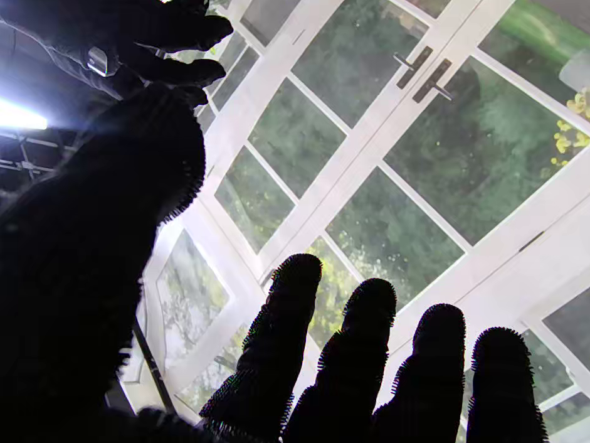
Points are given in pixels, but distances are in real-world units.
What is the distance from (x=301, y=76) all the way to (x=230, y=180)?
0.297 meters

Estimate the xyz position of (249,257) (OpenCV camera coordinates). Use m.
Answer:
(-0.106, 0.086, 0.816)

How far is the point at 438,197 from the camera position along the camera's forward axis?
53.3cm

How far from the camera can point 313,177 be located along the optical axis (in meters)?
0.701

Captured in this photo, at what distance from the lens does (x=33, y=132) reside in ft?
11.521

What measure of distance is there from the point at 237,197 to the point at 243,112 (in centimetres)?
20.6

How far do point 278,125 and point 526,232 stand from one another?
523mm

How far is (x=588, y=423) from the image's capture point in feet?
1.281

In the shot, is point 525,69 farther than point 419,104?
No

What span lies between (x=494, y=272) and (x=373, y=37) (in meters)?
0.454

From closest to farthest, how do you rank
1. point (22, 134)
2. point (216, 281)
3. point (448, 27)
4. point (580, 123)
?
point (580, 123)
point (448, 27)
point (216, 281)
point (22, 134)

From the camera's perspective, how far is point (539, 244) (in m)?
0.441

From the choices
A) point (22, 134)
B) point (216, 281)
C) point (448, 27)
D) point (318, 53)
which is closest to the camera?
point (448, 27)

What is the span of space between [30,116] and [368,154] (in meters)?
3.961

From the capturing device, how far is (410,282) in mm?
553

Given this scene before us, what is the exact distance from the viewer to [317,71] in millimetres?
702

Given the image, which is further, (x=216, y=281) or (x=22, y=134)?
(x=22, y=134)

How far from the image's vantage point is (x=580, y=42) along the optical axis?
432 millimetres

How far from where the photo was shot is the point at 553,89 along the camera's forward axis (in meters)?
0.448

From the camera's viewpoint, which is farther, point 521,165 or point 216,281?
point 216,281

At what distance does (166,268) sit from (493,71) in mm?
940

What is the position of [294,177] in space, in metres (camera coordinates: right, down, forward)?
(0.000, -0.093, 0.733)

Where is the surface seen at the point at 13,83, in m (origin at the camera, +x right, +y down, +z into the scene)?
(-2.648, -1.299, 3.364)
